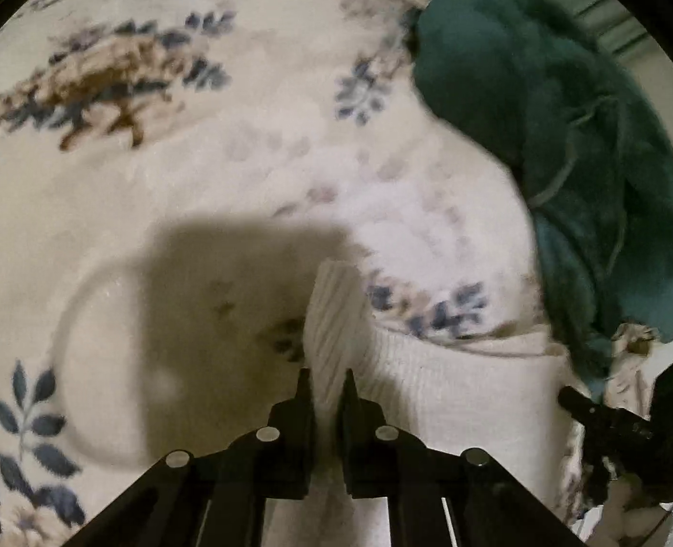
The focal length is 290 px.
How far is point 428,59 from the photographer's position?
0.258 meters

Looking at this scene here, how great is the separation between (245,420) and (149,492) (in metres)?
0.092

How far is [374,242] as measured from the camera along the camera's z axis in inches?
7.94

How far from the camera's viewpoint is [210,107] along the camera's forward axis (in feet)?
0.558

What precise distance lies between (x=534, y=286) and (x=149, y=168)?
0.384 meters

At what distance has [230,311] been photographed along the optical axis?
5.91 inches

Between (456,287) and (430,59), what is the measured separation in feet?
0.839

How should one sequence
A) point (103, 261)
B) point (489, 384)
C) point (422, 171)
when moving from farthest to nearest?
1. point (422, 171)
2. point (489, 384)
3. point (103, 261)

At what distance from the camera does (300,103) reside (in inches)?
8.00

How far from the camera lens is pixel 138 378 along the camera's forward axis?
11.9 cm

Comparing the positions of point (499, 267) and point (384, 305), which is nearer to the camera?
point (384, 305)

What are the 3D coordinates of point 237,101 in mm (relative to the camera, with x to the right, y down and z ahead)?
(-70, -127, 179)

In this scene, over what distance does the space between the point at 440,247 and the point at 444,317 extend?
0.187 ft

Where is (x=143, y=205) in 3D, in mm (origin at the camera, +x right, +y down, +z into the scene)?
(-110, -41, 140)

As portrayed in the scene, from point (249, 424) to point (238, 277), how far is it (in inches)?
3.20

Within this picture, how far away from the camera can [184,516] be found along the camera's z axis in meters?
0.046

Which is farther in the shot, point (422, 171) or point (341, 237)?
point (422, 171)

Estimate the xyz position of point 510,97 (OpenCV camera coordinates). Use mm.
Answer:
(210, -215, 262)

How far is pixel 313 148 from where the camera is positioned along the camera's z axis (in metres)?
0.200

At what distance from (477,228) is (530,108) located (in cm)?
20.4

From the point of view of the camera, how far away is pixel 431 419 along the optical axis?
6.26 inches

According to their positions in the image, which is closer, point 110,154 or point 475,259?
point 110,154

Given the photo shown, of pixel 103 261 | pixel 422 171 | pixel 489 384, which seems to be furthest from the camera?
pixel 422 171
